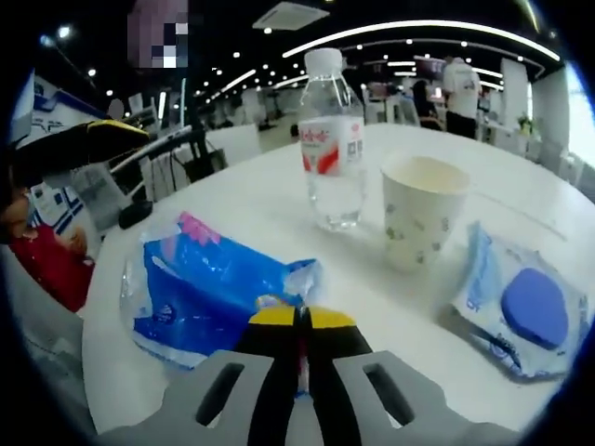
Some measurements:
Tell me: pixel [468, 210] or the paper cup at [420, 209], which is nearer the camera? The paper cup at [420, 209].
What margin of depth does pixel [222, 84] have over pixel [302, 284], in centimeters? That's about 349.1 centimetres.
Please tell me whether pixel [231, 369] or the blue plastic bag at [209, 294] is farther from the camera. That's the blue plastic bag at [209, 294].
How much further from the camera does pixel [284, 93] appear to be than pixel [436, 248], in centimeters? Pixel [284, 93] sits 404.8 centimetres further back.
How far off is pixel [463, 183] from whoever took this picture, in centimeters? It's roughly 9.9 centimetres from the lens.
